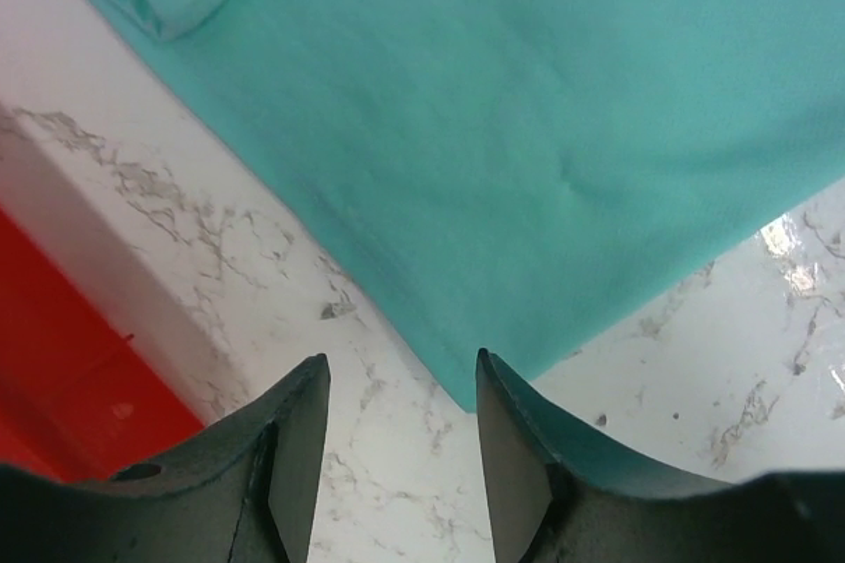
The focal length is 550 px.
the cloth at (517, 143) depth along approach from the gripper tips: 3 inches
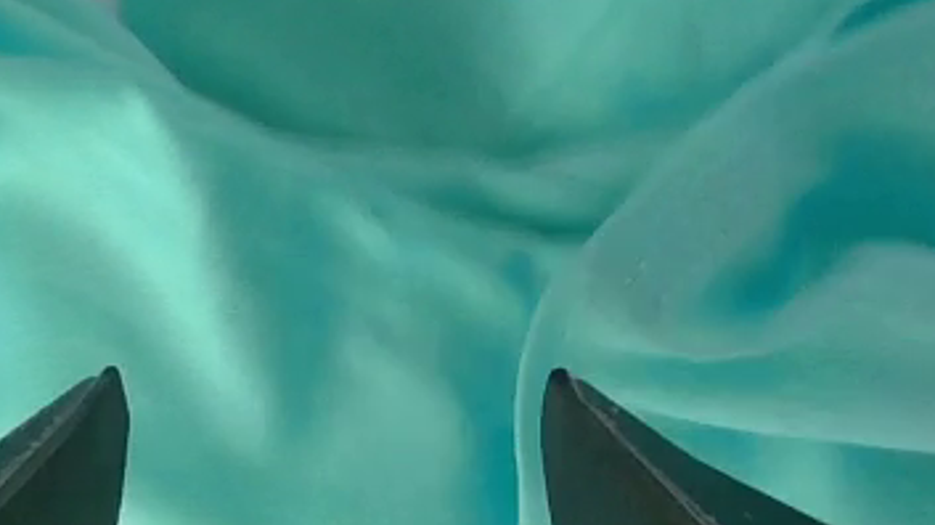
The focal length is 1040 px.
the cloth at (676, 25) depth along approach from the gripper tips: 3 inches
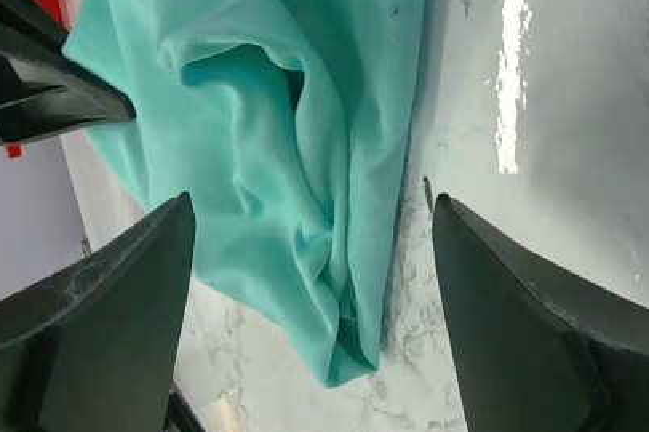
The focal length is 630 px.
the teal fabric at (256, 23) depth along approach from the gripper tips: 2 inches
